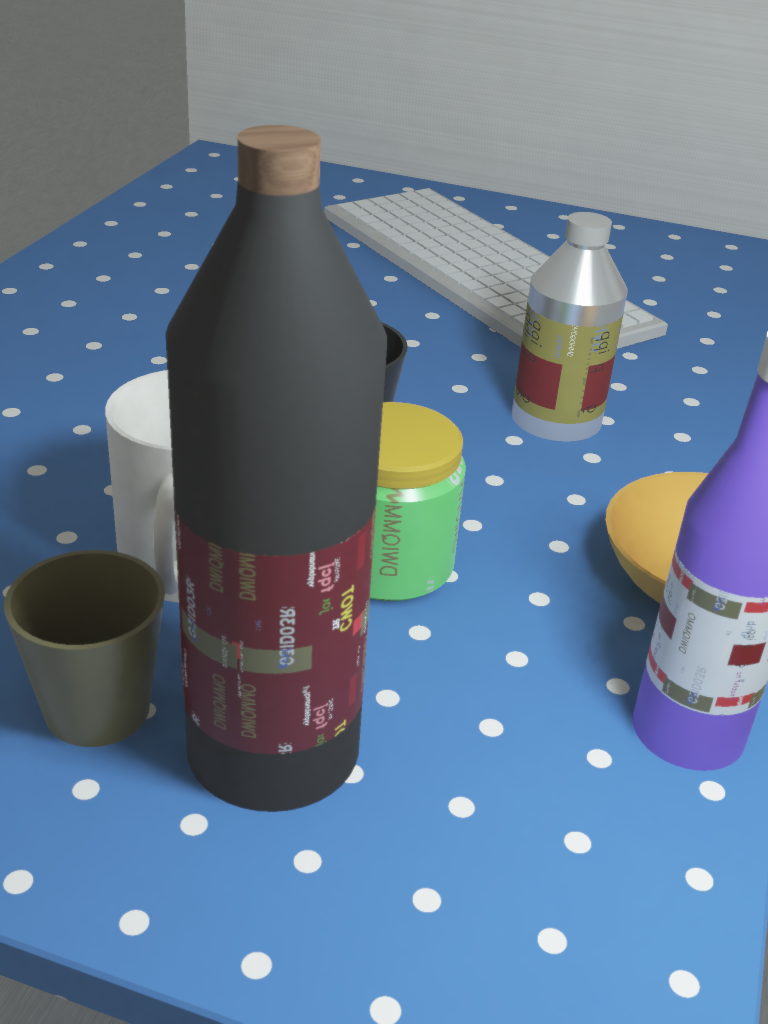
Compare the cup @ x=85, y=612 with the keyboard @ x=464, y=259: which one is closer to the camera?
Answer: The cup
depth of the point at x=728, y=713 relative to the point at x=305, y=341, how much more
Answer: About 149 mm
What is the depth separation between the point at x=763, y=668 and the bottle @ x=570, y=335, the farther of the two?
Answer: About 245 mm
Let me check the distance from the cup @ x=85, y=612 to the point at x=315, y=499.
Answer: About 204 mm
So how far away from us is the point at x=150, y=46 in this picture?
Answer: About 4125 mm
